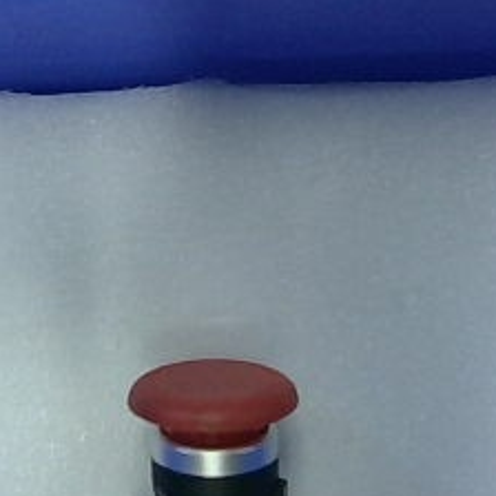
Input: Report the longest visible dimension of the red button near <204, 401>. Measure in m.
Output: About 0.037 metres
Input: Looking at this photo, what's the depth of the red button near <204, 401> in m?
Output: About 0.221 metres
